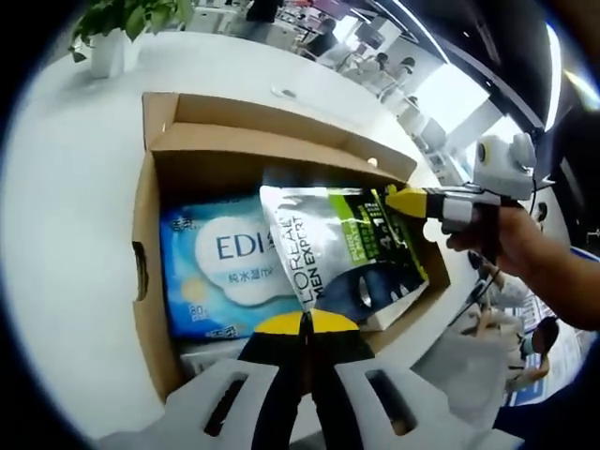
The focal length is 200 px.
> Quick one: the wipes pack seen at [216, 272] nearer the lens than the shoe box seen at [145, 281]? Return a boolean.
false
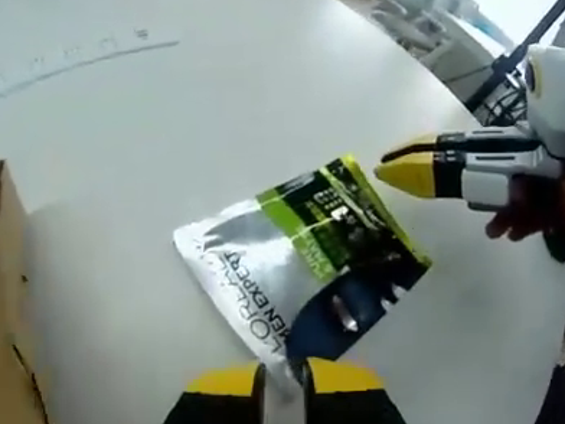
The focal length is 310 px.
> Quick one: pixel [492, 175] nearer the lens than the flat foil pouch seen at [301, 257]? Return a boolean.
true
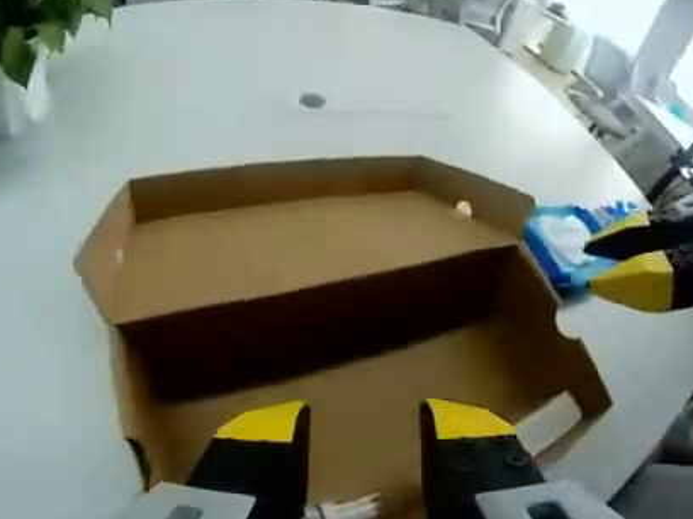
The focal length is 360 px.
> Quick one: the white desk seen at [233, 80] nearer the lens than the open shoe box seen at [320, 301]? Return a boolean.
false
